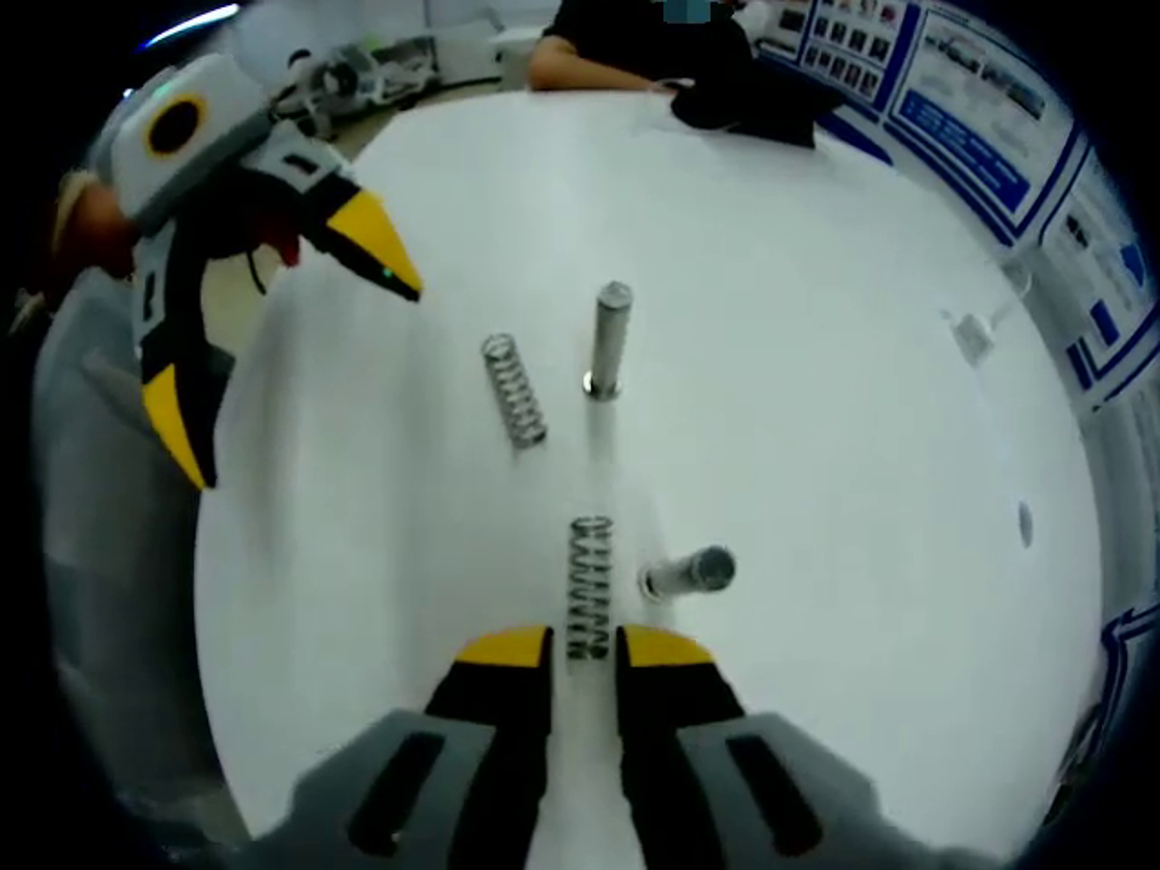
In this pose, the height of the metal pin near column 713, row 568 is 0.058 m.
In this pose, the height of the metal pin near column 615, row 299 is 0.058 m.
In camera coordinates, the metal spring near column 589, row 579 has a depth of 0.135 m.
